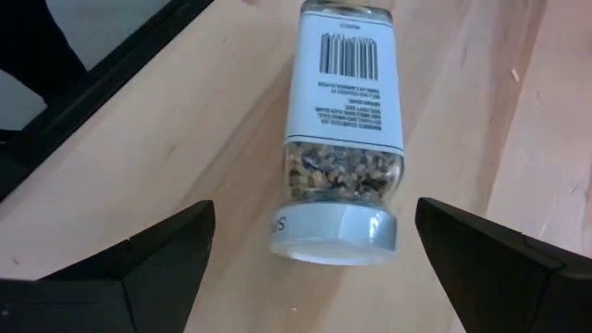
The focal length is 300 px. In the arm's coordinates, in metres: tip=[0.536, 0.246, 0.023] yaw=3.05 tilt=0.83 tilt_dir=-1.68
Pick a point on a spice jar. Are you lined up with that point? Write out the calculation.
Spice jar: pixel (342, 139)
Spot straight below the gripper: (323, 216)
Error right in the picture ≈ 0.004 m
Error up in the picture ≈ 0.018 m
Picture right, in the arm's axes = (cos(yaw), sin(yaw)) = (cos(3.05), sin(3.05)) = (-0.996, 0.091)
Picture up, in the arm's axes = (-sin(yaw), cos(yaw)) = (-0.091, -0.996)
Move = error right · picture right + error up · picture up = 0.004 · (-0.996, 0.091) + 0.018 · (-0.091, -0.996) = (-0.006, -0.018) m
Goal = tip + move = (0.536, 0.246) + (-0.006, -0.018) = (0.530, 0.228) m
Distance to move = √((-0.006)² + (-0.018)²) = 0.019 m
Lined up (within 0.02 m)? 0.019 < 0.02, so yes
